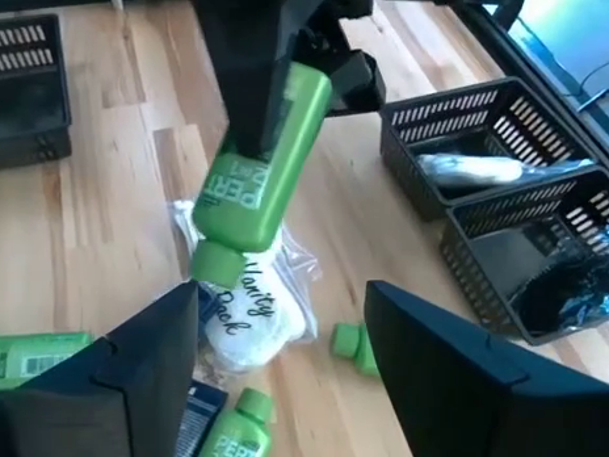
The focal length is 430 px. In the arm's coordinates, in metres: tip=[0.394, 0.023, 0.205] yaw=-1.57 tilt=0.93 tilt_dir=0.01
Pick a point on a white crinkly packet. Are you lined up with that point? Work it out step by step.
White crinkly packet: pixel (247, 309)
Where the gripper would land, going straight down: (265, 416)
Offset right in the image: about -0.013 m
Offset up in the image: about 0.065 m
Image right, in the arm's axes = (cos(yaw), sin(yaw)) = (cos(-1.57), sin(-1.57)) = (0.001, -1.000)
Image up, in the arm's axes = (-sin(yaw), cos(yaw)) = (1.000, 0.001)
Move = offset right * image right + offset up * image up = -0.013 * (0.001, -1.000) + 0.065 * (1.000, 0.001) = (0.065, 0.013) m
Goal = tip + move = (0.394, 0.023) + (0.065, 0.013) = (0.459, 0.036) m
Length of the move = sqrt(0.065^2 + 0.013^2) = 0.066 m
Lined up (within 0.02 m)? 0.066 >= 0.02, so no
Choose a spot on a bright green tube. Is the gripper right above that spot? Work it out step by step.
Bright green tube: pixel (260, 158)
Where the gripper would land, going straight down: (265, 416)
Offset right in the image: about -0.007 m
Offset up in the image: about 0.069 m
Image right, in the arm's axes = (cos(yaw), sin(yaw)) = (cos(-1.57), sin(-1.57)) = (0.001, -1.000)
Image up, in the arm's axes = (-sin(yaw), cos(yaw)) = (1.000, 0.001)
Move = offset right * image right + offset up * image up = -0.007 * (0.001, -1.000) + 0.069 * (1.000, 0.001) = (0.069, 0.007) m
Goal = tip + move = (0.394, 0.023) + (0.069, 0.007) = (0.463, 0.030) m
Length of the move = sqrt(0.069^2 + 0.007^2) = 0.069 m
Lined up (within 0.02 m)? 0.069 >= 0.02, so no
